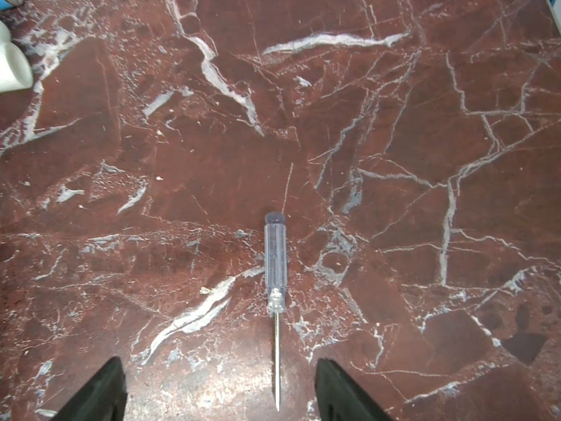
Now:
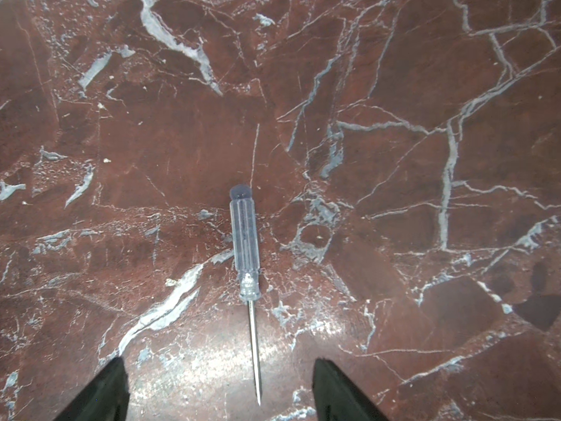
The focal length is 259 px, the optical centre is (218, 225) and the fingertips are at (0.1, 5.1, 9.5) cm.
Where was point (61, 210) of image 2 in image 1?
[113, 216]
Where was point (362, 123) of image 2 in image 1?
[378, 172]
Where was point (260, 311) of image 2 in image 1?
[283, 324]
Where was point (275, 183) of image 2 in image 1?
[303, 214]
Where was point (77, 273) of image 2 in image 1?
[120, 273]
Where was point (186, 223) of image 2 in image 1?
[224, 239]
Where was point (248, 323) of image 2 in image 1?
[272, 334]
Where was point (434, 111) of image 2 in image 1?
[437, 170]
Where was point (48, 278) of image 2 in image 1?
[93, 275]
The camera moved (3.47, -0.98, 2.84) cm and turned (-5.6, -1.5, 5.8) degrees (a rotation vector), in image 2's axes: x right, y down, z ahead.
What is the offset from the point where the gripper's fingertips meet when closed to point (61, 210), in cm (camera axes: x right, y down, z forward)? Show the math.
Match in image 1: (113, 216)
Lens distortion: small
With the camera's turn undone = (113, 216) rotated by (5.6, 1.5, -5.8) degrees = (119, 201)
Shift in x = 119 - 61 = 58 px
Pixels from centre = 119 - 218 = -99 px
Depth = (focal length * move right - pixels from centre * move ahead) / shift = (259 * 3.47 - (-99) * 2.84) / 58 = (898.73 - (-281.16)) / 58 = 1179.89 / 58 = 20.3 cm
Right of the camera = (x - centre x) * depth / focal length = (61 - 218) * 20.3 / 259 = -12.3 cm
Down from the camera = (y - centre y) * depth / focal length = (210 - 225) * 20.3 / 259 = -1.2 cm
From the fingertips = (right, down, depth) - fingertips = (-12.3, -1.2, 20.3) - (0.1, 5.1, 9.5) = (-12.4, -6.3, 10.8) cm
Between the fingers? no
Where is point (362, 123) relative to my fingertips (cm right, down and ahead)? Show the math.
Match in image 1: (378, 172)
Lens distortion: small
With the camera's turn undone = (378, 172) rotated by (5.6, 1.5, -5.8) degrees = (385, 127)
Shift in x = 385 - 362 = 23 px
Pixels from centre = 385 - 218 = 167 px
Depth = (focal length * move right - pixels from centre * move ahead) / shift = (259 * 3.47 - 167 * 2.84) / 23 = (898.73 - 474.28) / 23 = 424.45 / 23 = 18.5 cm
Right of the camera ≈ 10.3 cm
Down from the camera ≈ -6.8 cm
From the fingertips = (right, down, depth) - fingertips = (10.3, -6.8, 18.5) - (0.1, 5.1, 9.5) = (10.2, -11.9, 9.0) cm
Between the fingers? no
